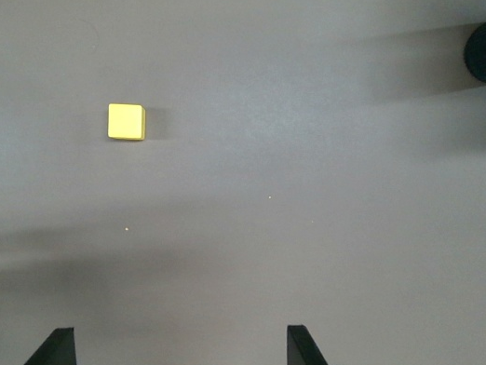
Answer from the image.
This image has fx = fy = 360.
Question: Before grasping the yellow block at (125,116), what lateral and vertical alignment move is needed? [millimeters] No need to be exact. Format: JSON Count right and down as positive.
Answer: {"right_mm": -105, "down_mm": -142}

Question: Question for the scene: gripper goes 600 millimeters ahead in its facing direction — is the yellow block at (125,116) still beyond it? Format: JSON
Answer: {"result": false}

